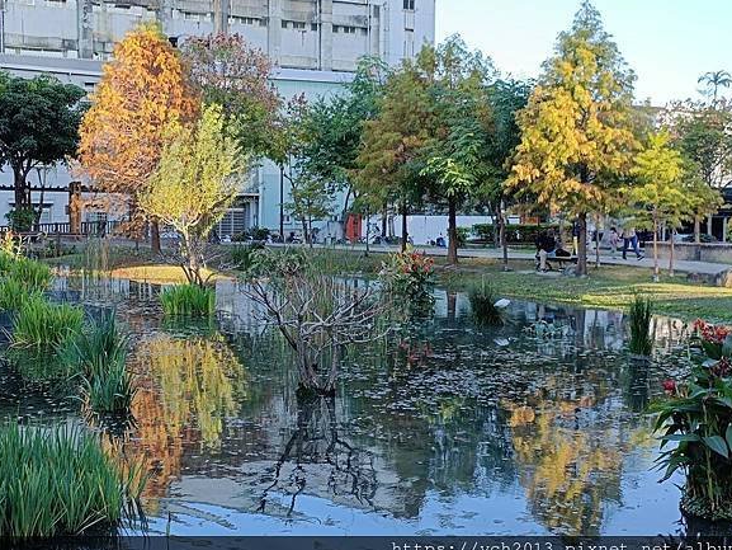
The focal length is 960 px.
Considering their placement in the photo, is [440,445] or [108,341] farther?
[108,341]

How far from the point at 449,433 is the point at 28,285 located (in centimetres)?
1021

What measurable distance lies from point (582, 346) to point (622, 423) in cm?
506

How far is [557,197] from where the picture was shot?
81.1 feet

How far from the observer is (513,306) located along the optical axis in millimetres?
18994

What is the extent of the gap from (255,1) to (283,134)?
31.4m

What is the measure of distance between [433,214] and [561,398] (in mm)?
46910

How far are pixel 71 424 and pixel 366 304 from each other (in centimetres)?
555

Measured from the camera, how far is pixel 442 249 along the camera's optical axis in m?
43.7

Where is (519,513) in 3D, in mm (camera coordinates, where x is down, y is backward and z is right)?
(1457, -5884, 938)

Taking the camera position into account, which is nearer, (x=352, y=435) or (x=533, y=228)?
(x=352, y=435)

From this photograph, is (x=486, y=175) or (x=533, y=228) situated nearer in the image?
(x=486, y=175)

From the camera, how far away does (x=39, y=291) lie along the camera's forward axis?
14.3 metres

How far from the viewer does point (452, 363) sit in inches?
457

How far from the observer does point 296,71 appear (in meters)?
59.6

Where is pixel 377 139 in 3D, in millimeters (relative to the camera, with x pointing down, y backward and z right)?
(-4113, -29205, 346)

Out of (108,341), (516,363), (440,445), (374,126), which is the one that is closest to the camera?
(440,445)

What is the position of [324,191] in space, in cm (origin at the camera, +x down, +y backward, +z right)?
(-336, -3866, -168)

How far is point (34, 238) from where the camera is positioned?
112ft

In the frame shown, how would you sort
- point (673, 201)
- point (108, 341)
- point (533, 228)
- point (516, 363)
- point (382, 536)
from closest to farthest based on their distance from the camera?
point (382, 536), point (108, 341), point (516, 363), point (673, 201), point (533, 228)

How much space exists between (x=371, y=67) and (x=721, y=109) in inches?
603

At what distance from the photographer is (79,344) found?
9.31m

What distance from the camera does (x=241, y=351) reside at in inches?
493
